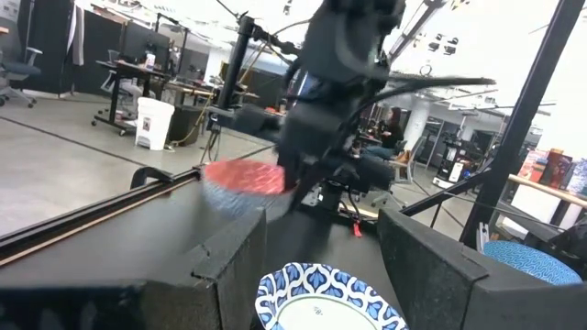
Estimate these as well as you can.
[request] Now determine: the surface at x=205, y=43 or the surface at x=555, y=183, which is farther from the camera? Format: JSON
[reply] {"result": "surface at x=205, y=43"}
[request] Calculate the distance from the surface at x=390, y=215 to the surface at x=449, y=39. [m] Format: JSON
[reply] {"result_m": 4.26}
[request] Which is farther from the spot the photo was taken from, the surface at x=449, y=39 or the surface at x=462, y=309? Format: JSON
[reply] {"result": "surface at x=449, y=39"}
[request] Which one is closer up, the surface at x=208, y=44 or the surface at x=390, y=215? Format: JSON
[reply] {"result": "surface at x=390, y=215"}
[request] Under 0.06 m from the camera, the surface at x=233, y=234? Format: JSON
[reply] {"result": false}
[request] how far is the surface at x=555, y=183 from the surface at x=462, y=309 in real life
[m] Format: JSON
[reply] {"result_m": 3.45}
